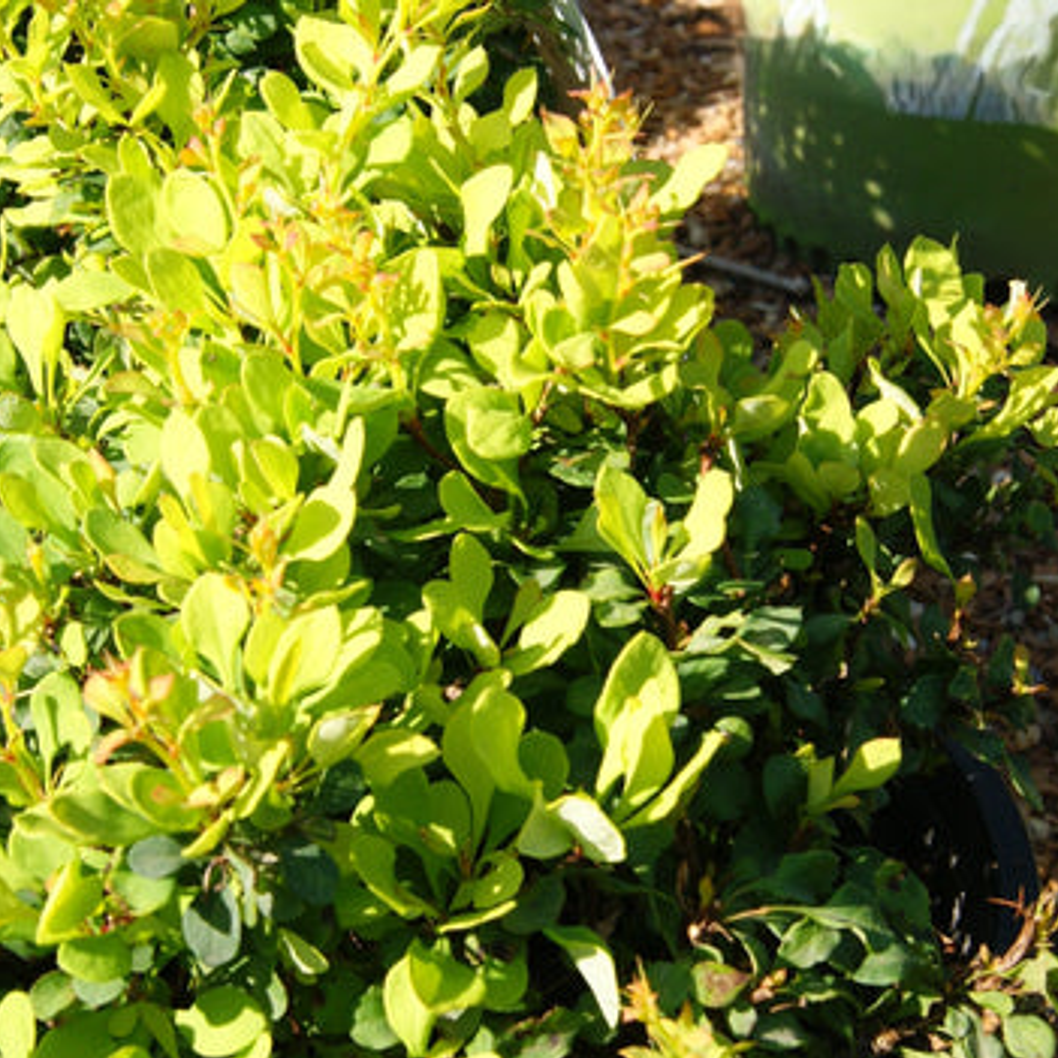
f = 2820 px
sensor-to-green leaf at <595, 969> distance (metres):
0.50
